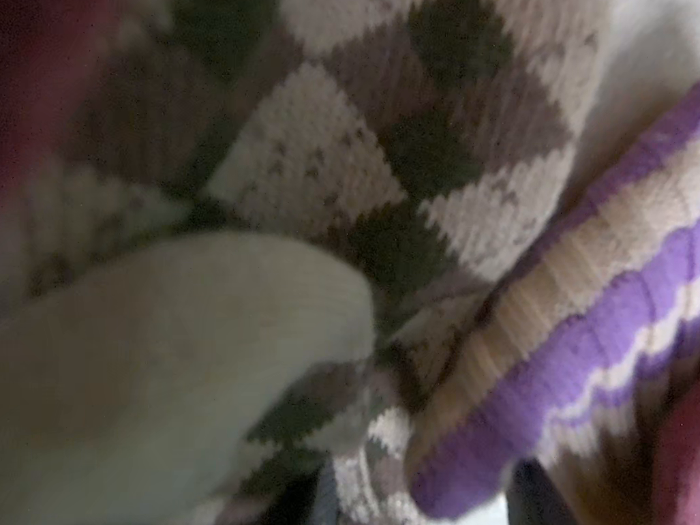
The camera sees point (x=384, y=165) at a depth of 6.2 cm.
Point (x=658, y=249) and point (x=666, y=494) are 4.8 cm apart.
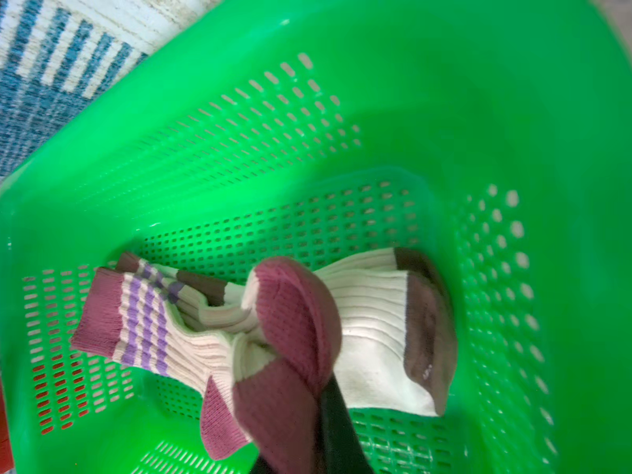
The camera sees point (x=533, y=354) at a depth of 9.1 cm.
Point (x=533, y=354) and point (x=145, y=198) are 25.6 cm apart.
